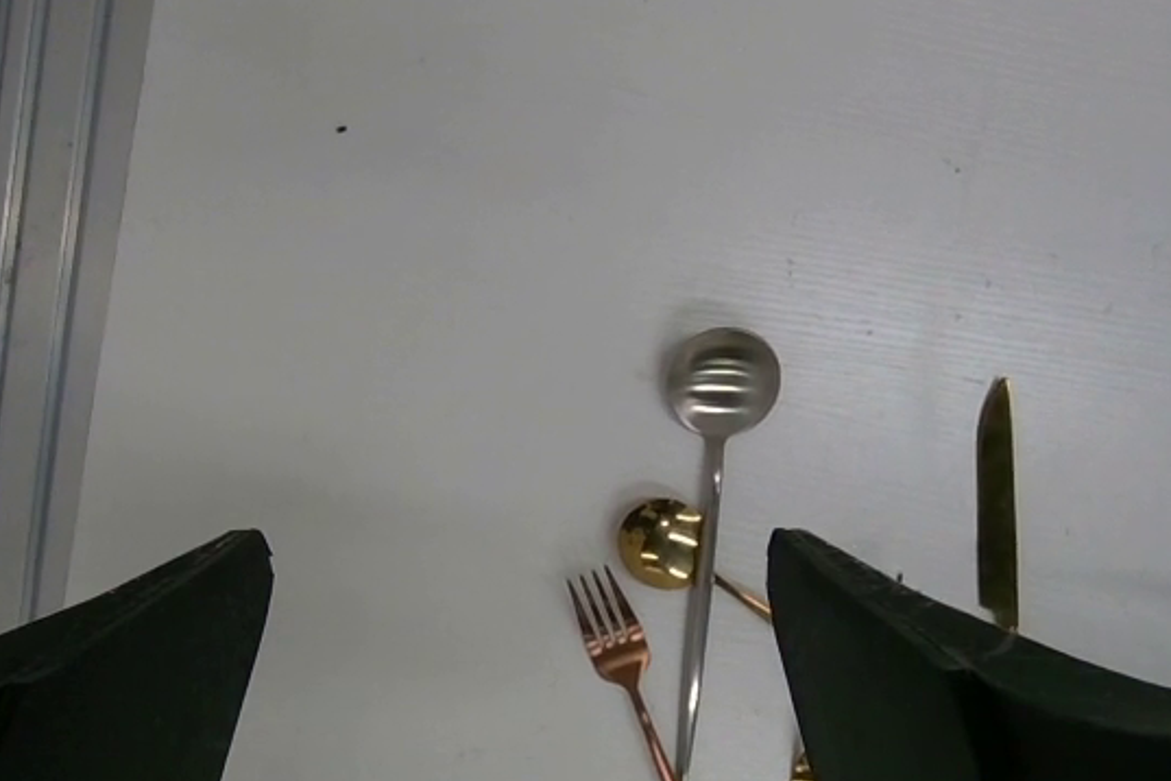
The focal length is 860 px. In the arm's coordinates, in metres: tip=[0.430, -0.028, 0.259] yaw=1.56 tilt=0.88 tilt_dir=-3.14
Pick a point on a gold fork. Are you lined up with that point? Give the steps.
Gold fork: at (613, 633)
Spot straight below the gripper: (541, 487)
Offset right in the picture ≈ 0.033 m
Offset up in the picture ≈ -0.067 m
Picture right, in the arm's axes = (cos(yaw), sin(yaw)) = (cos(1.56), sin(1.56)) = (0.011, 1.000)
Picture up, in the arm's axes = (-sin(yaw), cos(yaw)) = (-1.000, 0.011)
Move = offset right × picture right + offset up × picture up = 0.033 × (0.011, 1.000) + (-0.067) × (-1.000, 0.011) = (0.067, 0.032) m
New position = tip + move = (0.430, -0.028) + (0.067, 0.032) = (0.497, 0.004) m
Length of the move = √(0.067² + 0.032²) = 0.074 m
Lined up (within 0.02 m)? 0.074 ≥ 0.02, so no
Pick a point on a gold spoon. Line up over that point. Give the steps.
Gold spoon: at (657, 539)
Spot straight below the gripper: (541, 487)
Offset right in the picture ≈ 0.051 m
Offset up in the picture ≈ -0.022 m
Picture right, in the arm's axes = (cos(yaw), sin(yaw)) = (cos(1.56), sin(1.56)) = (0.011, 1.000)
Picture up, in the arm's axes = (-sin(yaw), cos(yaw)) = (-1.000, 0.011)
Move = offset right × picture right + offset up × picture up = 0.051 × (0.011, 1.000) + (-0.022) × (-1.000, 0.011) = (0.023, 0.051) m
New position = tip + move = (0.430, -0.028) + (0.023, 0.051) = (0.453, 0.023) m
Length of the move = √(0.023² + 0.051²) = 0.056 m
Lined up before moving (within 0.02 m)? 0.056 ≥ 0.02, so no
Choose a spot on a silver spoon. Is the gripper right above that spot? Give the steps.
Silver spoon: at (725, 371)
Spot straight below the gripper: (541, 487)
Offset right in the picture ≈ 0.079 m
Offset up in the picture ≈ 0.050 m
Picture right, in the arm's axes = (cos(yaw), sin(yaw)) = (cos(1.56), sin(1.56)) = (0.011, 1.000)
Picture up, in the arm's axes = (-sin(yaw), cos(yaw)) = (-1.000, 0.011)
Move = offset right × picture right + offset up × picture up = 0.079 × (0.011, 1.000) + 0.050 × (-1.000, 0.011) = (-0.049, 0.080) m
New position = tip + move = (0.430, -0.028) + (-0.049, 0.080) = (0.381, 0.052) m
Length of the move = √((-0.049)² + 0.080²) = 0.094 m
Lined up (within 0.02 m)? 0.094 ≥ 0.02, so no
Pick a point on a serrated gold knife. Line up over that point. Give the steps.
Serrated gold knife: at (997, 539)
Spot straight below the gripper: (541, 487)
Offset right in the picture ≈ 0.207 m
Offset up in the picture ≈ -0.026 m
Picture right, in the arm's axes = (cos(yaw), sin(yaw)) = (cos(1.56), sin(1.56)) = (0.011, 1.000)
Picture up, in the arm's axes = (-sin(yaw), cos(yaw)) = (-1.000, 0.011)
Move = offset right × picture right + offset up × picture up = 0.207 × (0.011, 1.000) + (-0.026) × (-1.000, 0.011) = (0.028, 0.207) m
New position = tip + move = (0.430, -0.028) + (0.028, 0.207) = (0.458, 0.179) m
Length of the move = √(0.028² + 0.207²) = 0.209 m
Lined up before moving (within 0.02 m)? 0.209 ≥ 0.02, so no
